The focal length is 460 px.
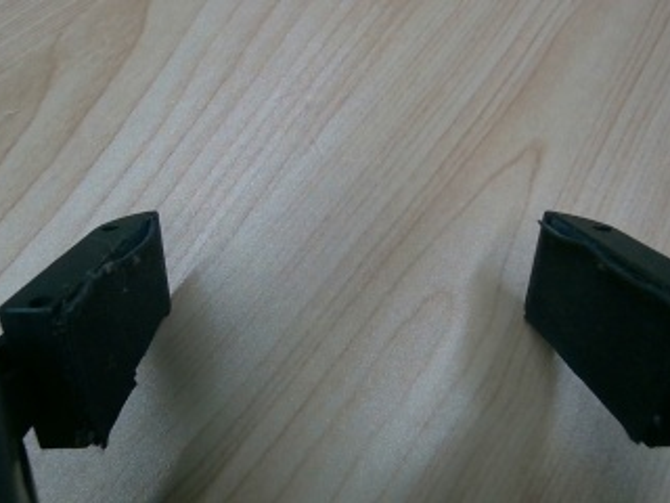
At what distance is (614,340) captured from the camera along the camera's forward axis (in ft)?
0.244

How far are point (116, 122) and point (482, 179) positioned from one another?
0.097m

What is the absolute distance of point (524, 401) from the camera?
0.310 feet

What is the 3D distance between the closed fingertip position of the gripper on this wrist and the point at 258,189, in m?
0.030

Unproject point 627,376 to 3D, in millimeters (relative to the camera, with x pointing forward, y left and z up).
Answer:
(72, -46, -20)

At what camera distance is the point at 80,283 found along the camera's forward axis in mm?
66

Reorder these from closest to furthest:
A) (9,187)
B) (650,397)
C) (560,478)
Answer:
(650,397)
(560,478)
(9,187)

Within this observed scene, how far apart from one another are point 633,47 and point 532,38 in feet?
0.097

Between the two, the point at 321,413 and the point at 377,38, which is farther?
the point at 377,38

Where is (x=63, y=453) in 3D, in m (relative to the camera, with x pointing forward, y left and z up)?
(0.087, 0.054, -0.040)

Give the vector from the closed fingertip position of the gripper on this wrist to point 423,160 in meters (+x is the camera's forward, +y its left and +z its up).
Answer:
(0.006, -0.018, 0.025)

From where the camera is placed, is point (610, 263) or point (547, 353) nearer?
point (610, 263)

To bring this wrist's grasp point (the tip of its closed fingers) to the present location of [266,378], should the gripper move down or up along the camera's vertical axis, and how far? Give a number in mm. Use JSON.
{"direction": "down", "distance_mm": 24}

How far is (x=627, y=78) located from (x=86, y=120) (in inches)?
5.96

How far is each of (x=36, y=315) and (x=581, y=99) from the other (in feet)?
0.454

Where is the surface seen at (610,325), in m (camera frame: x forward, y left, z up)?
(0.075, -0.044, -0.012)

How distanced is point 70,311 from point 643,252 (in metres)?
0.089

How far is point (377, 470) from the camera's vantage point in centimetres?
8.8

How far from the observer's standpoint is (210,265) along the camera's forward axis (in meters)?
0.104

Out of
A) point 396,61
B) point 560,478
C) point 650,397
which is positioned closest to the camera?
point 650,397

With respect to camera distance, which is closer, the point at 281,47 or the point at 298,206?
the point at 298,206

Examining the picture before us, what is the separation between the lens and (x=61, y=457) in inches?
3.38

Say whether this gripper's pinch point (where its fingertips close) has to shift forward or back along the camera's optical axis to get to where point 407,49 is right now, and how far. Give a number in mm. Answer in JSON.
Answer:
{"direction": "forward", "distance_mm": 22}

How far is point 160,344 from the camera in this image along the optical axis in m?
0.096

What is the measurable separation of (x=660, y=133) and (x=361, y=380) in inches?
4.14

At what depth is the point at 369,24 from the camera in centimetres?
13.8

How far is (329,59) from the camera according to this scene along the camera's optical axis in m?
0.131
